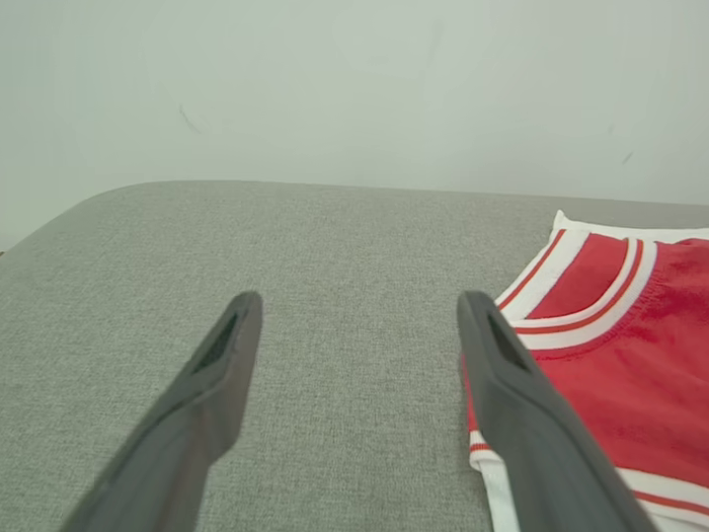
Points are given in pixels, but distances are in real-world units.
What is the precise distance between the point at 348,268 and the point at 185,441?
0.824ft

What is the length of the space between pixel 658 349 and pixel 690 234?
0.160m

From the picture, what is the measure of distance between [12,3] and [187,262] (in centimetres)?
48.5

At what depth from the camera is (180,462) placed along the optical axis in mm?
71

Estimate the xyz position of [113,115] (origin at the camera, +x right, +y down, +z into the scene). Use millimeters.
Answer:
(-304, -191, 620)

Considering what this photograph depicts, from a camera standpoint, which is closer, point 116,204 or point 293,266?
point 293,266

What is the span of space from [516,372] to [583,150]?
2.026 feet

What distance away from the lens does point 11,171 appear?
26.07 inches

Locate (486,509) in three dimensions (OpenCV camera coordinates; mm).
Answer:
(50, 91, 187)

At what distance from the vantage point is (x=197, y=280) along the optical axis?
313 mm

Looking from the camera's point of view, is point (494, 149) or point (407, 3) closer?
point (407, 3)

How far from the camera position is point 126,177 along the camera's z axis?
660 mm

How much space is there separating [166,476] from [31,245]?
15.26 inches

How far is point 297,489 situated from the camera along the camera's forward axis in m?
0.195

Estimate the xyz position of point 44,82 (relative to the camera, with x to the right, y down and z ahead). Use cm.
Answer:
(-38.8, -23.0, 60.6)

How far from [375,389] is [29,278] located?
25.4 cm

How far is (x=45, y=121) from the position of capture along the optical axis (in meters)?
0.628

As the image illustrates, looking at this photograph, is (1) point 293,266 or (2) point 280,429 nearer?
(2) point 280,429

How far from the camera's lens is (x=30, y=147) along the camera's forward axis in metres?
0.645

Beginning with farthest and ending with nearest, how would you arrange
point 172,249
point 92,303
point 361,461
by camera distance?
1. point 172,249
2. point 92,303
3. point 361,461

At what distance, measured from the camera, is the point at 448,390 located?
234mm

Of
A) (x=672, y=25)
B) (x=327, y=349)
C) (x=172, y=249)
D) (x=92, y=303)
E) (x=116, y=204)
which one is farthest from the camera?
(x=672, y=25)

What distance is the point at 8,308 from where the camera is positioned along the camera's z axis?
300mm
